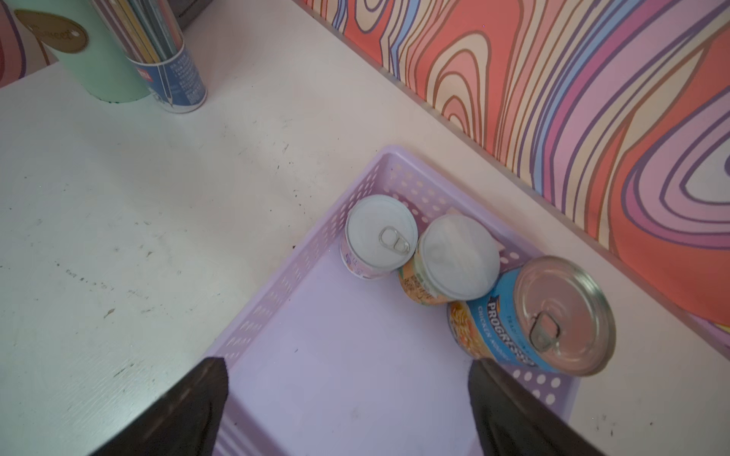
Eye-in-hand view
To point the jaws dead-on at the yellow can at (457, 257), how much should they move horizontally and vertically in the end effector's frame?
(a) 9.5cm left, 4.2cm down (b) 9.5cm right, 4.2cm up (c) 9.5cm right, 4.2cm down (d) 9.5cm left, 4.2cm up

(c)

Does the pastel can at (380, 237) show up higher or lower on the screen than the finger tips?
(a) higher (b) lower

(a)

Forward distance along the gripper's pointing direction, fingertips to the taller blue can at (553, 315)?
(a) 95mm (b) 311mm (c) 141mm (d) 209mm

(a)

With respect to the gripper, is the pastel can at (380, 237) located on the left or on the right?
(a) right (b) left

(a)

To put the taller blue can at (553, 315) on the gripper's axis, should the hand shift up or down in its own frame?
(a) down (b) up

(a)

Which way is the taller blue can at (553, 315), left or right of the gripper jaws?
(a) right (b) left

(a)

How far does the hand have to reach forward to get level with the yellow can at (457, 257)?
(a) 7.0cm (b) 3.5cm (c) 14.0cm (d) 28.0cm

(c)

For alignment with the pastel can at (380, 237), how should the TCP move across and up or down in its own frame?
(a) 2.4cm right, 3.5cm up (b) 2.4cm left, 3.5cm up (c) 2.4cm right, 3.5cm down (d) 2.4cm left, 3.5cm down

(c)

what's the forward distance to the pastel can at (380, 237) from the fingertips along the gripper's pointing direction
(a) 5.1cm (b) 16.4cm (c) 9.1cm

(b)

